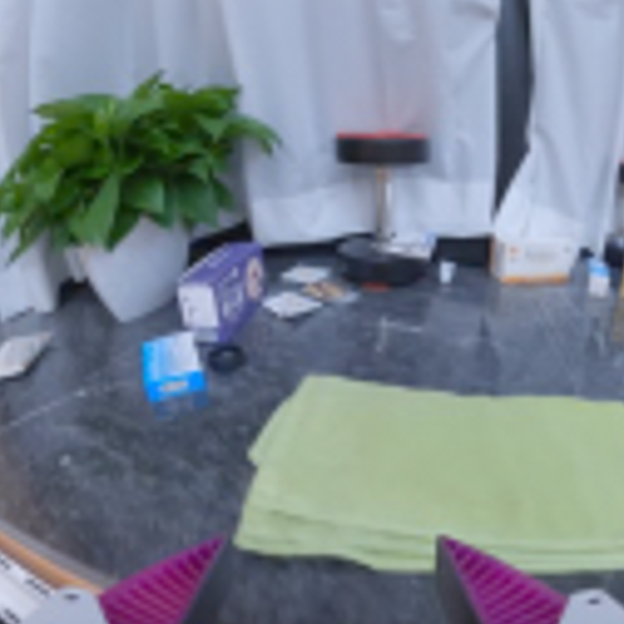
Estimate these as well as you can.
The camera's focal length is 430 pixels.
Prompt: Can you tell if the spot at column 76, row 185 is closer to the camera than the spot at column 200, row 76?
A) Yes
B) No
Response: A)

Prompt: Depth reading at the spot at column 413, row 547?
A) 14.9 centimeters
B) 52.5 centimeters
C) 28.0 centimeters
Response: C)

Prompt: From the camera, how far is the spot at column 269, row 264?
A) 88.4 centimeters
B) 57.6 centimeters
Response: A)

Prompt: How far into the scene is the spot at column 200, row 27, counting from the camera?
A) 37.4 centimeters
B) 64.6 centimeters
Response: B)

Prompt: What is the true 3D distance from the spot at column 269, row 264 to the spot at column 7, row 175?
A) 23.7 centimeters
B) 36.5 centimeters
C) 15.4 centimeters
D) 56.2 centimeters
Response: D)

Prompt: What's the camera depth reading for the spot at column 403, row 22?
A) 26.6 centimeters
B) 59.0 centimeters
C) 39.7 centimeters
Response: B)

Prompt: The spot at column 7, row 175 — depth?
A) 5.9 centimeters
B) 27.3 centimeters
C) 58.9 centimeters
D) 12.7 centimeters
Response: C)

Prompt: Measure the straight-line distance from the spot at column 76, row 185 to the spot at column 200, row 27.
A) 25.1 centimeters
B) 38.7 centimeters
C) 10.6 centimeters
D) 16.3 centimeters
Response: B)

